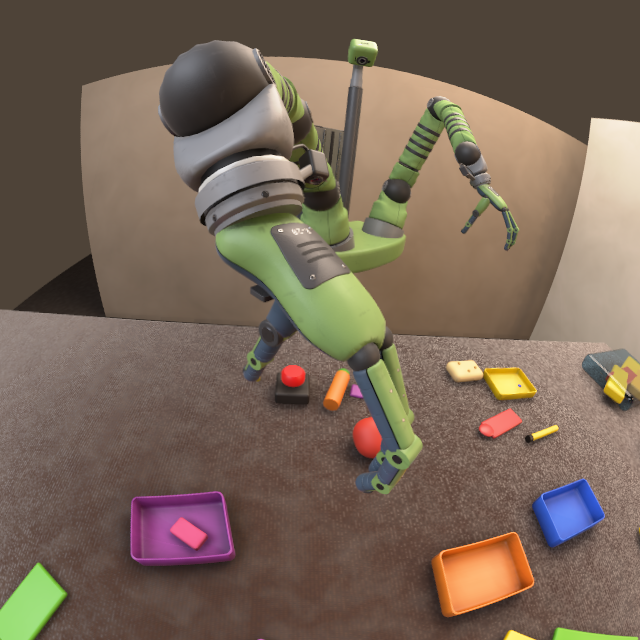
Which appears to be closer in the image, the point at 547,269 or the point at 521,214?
the point at 521,214

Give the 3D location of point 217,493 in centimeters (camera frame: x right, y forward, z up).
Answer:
(-14.5, 37.0, -24.6)

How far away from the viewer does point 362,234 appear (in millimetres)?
1150

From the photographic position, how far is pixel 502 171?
1638 millimetres

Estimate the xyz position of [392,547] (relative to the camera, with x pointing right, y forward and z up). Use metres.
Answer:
(0.104, 0.346, -0.325)

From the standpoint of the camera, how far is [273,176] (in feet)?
0.466

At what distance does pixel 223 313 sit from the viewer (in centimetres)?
212.2

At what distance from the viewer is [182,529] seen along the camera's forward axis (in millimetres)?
323

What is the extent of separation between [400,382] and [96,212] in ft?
7.648

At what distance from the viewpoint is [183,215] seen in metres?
1.743

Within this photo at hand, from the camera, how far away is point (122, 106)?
131.7 cm

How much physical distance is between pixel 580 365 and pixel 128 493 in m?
1.258

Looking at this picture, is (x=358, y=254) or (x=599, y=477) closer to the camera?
(x=599, y=477)

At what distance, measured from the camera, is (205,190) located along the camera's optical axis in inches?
5.61

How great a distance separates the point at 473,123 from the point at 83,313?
3.274 metres

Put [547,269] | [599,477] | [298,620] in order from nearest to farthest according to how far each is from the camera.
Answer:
[298,620]
[599,477]
[547,269]

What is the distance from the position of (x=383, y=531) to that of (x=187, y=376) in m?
0.492

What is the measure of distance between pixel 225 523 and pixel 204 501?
0.046 meters

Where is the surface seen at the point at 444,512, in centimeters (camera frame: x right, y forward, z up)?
(19.8, 39.4, -30.6)

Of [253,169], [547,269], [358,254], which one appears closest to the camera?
[253,169]

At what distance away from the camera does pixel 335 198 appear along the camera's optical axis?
33.06 inches

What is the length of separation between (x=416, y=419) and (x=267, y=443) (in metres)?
0.295

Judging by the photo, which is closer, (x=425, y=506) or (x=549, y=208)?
(x=425, y=506)
